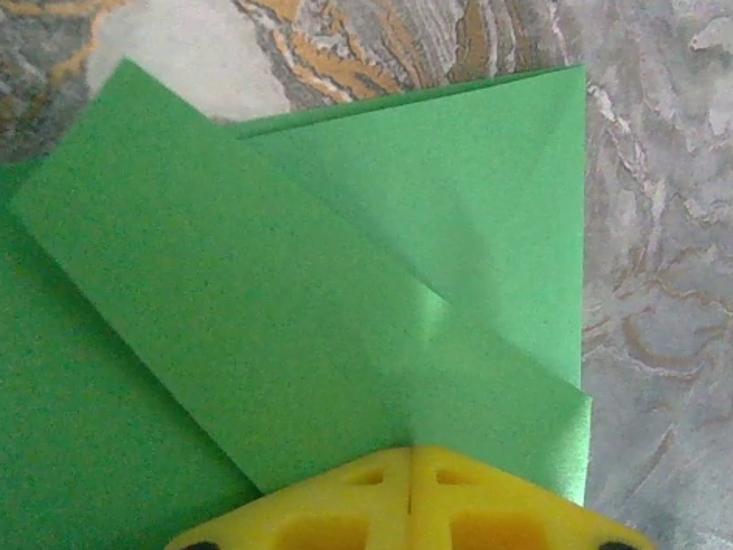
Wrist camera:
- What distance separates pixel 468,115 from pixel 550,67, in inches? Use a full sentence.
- As the crow flies, pixel 468,115 to pixel 550,67 is 0.9 in.
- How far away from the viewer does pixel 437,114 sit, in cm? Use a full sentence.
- From the viewpoint of this photo, pixel 437,114 is 8.0 cm away.
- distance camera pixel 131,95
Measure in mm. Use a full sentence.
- From the viewpoint of this photo, pixel 131,95 is 56 mm away.
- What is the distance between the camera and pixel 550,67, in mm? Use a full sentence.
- Pixel 550,67 is at a depth of 96 mm.
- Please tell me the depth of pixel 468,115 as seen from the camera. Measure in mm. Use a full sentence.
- From where the picture was taken, pixel 468,115 is about 84 mm away.
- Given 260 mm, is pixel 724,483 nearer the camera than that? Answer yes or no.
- yes
